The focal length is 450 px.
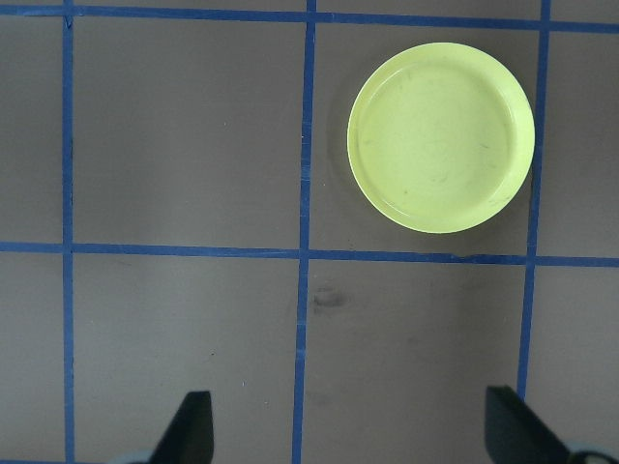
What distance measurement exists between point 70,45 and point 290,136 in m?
0.24

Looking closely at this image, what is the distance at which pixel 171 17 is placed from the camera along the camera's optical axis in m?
0.44

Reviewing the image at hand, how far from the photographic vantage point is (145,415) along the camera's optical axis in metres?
0.48

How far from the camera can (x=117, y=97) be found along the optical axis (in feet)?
1.47

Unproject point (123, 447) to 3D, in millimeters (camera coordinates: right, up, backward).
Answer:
(-205, -232, -480)

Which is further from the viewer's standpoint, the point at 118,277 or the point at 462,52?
the point at 118,277

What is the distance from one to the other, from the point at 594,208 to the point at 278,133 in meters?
0.34

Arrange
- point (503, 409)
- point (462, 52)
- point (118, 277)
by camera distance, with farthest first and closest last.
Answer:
point (118, 277) > point (462, 52) > point (503, 409)

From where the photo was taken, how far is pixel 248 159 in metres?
0.45

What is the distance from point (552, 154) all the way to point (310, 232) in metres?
0.26

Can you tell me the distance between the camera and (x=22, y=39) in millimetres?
443

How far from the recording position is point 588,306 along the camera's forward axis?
0.47 metres

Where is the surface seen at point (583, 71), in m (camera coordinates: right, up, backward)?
(0.273, 0.162, -0.450)

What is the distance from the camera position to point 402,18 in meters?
0.44

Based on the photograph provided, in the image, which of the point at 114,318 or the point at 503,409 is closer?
the point at 503,409

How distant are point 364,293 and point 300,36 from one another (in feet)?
0.88

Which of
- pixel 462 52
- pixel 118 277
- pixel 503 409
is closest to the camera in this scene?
pixel 503 409

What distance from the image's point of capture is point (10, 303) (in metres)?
0.47

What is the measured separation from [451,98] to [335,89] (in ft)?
0.38

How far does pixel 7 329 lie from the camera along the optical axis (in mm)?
468

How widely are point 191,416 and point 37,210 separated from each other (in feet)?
1.38

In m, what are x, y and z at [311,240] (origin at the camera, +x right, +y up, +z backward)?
(-0.002, -0.009, -0.462)

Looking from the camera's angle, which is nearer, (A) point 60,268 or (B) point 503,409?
(B) point 503,409
